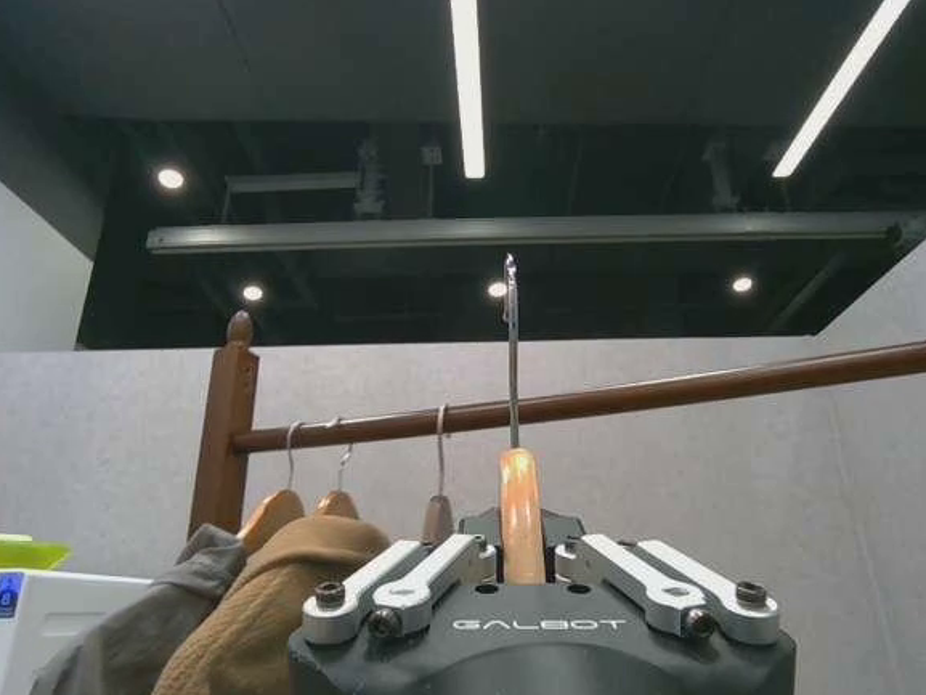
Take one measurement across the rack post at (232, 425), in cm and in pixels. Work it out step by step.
Actual span ≈ 4.7 cm
Edge pixels: (204, 421), (250, 428)
Span in the image = √((250 − 204)² + (428 − 421)²) = 47 px
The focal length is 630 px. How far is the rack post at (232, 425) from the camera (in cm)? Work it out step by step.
Distance from the camera = focal length × actual span / span in the image = 630 × 4.7 / 47 = 63.0 cm
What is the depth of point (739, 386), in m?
0.52
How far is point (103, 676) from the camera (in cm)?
39.6
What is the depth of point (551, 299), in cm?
399.4
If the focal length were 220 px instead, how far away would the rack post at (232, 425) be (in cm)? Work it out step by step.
Distance from the camera = focal length × actual span / span in the image = 220 × 4.7 / 47 = 22.0 cm
